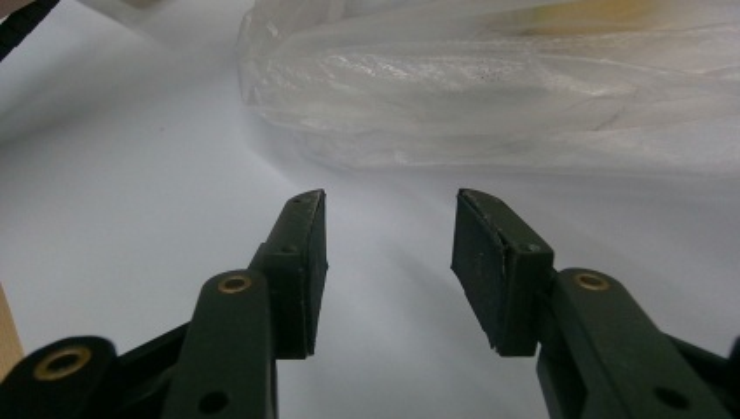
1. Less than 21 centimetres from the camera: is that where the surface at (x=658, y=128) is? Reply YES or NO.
YES
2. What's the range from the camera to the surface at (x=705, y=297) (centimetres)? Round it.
Somewhere near 12 centimetres.
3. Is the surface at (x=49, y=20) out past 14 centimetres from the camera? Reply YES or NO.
YES
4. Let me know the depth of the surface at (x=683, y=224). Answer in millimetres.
It's 130 millimetres away.
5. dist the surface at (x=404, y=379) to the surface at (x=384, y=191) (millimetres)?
Approximately 76 millimetres.
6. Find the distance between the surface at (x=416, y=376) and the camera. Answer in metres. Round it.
That's 0.13 metres.
